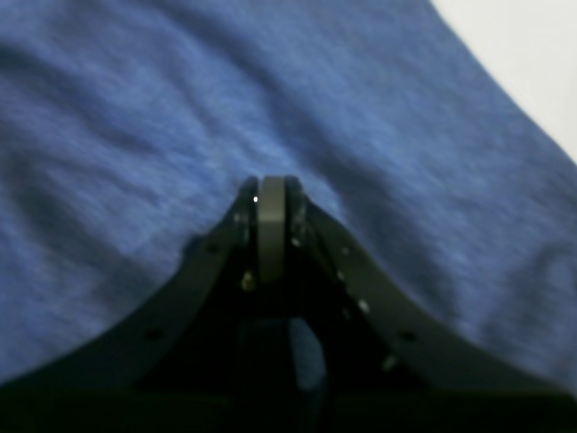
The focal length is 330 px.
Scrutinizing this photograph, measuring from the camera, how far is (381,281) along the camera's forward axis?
0.235 feet

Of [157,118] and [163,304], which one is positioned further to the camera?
[157,118]

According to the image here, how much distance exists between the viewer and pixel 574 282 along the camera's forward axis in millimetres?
129

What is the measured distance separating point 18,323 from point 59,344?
1.6 centimetres

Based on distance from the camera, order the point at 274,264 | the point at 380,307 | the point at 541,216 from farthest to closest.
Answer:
the point at 541,216, the point at 274,264, the point at 380,307

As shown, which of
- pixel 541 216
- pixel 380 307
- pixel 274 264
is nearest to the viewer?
pixel 380 307

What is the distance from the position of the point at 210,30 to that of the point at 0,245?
0.11 metres

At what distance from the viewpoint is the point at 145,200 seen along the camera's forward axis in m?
0.12

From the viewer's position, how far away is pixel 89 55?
0.13 meters

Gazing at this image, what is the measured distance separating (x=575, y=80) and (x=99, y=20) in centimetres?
19.7

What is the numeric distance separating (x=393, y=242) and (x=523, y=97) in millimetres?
84

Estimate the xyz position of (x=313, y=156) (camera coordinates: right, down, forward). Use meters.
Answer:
(0.010, -0.023, 0.129)

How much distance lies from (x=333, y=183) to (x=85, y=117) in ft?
0.32

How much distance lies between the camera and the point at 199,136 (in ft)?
0.42

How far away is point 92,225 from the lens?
11.5 centimetres

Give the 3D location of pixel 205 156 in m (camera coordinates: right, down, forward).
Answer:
(-0.031, -0.023, 0.127)

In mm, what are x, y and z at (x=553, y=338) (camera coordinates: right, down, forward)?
(104, 48, 124)

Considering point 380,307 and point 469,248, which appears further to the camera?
point 469,248

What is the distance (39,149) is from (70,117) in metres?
0.02

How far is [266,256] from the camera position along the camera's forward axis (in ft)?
0.31

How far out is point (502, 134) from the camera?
135 mm

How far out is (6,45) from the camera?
124 mm
